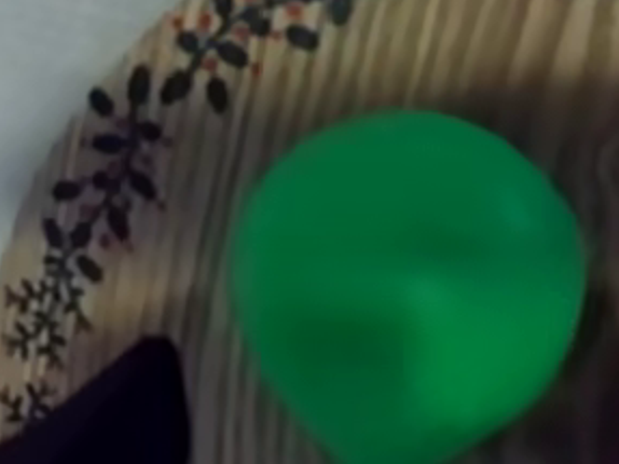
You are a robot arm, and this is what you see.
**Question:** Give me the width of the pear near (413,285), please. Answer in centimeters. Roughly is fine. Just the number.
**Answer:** 7

